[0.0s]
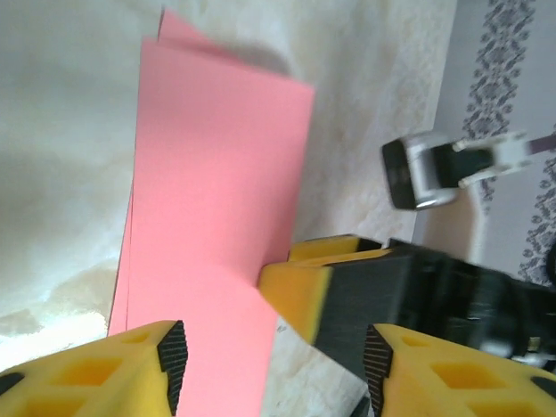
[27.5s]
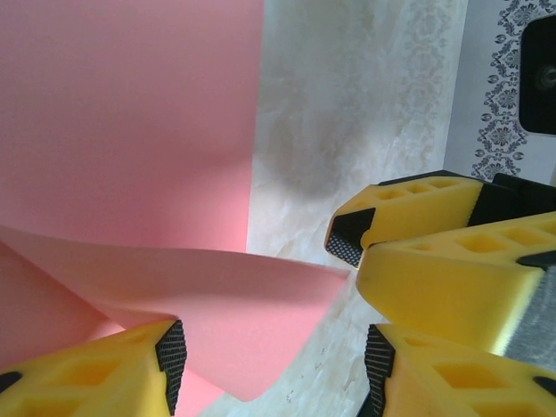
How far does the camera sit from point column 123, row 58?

About 9 cm.

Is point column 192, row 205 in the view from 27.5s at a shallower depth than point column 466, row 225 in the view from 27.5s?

Yep.

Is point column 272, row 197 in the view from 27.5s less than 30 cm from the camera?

Yep.

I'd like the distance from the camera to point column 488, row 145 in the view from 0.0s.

About 18 cm.

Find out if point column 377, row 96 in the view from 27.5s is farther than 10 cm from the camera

Yep.

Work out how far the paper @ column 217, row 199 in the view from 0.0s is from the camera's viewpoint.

About 16 cm.

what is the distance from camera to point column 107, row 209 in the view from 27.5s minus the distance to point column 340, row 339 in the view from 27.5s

About -18 cm.

